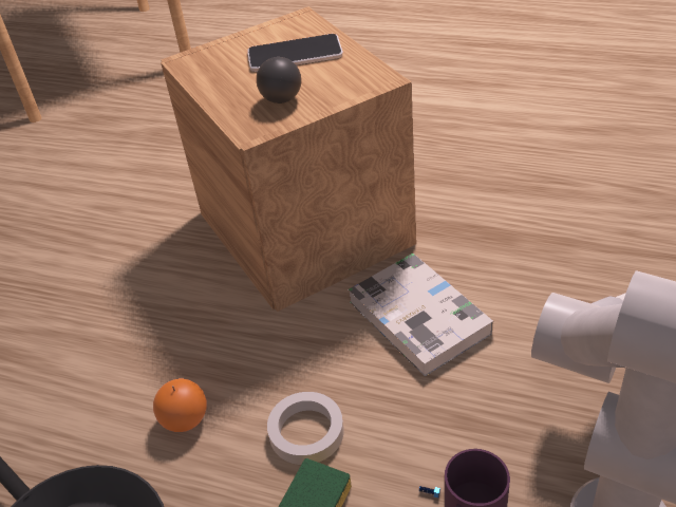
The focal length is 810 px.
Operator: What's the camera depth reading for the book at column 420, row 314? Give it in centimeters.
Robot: Roughly 127 cm.
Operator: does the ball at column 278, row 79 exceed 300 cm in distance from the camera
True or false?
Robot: False.
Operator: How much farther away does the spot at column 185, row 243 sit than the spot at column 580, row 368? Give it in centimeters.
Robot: Roughly 47 cm.
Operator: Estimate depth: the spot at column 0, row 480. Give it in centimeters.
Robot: Roughly 110 cm.
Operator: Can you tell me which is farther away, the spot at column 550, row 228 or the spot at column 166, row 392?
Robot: The spot at column 550, row 228.
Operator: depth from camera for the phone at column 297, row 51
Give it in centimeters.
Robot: Roughly 129 cm.
